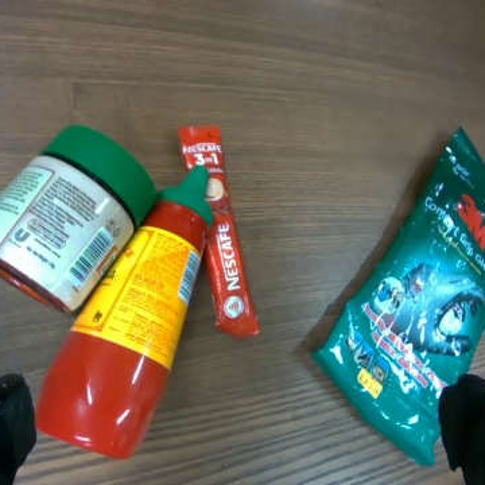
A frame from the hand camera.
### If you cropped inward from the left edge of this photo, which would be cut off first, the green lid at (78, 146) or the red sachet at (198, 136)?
the green lid

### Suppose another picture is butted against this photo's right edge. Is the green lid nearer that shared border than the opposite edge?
no

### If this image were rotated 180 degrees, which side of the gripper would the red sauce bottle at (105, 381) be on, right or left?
right

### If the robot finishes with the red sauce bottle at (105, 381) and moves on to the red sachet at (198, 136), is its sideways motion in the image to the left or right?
right

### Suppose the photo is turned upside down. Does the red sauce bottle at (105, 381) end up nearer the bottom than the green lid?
no

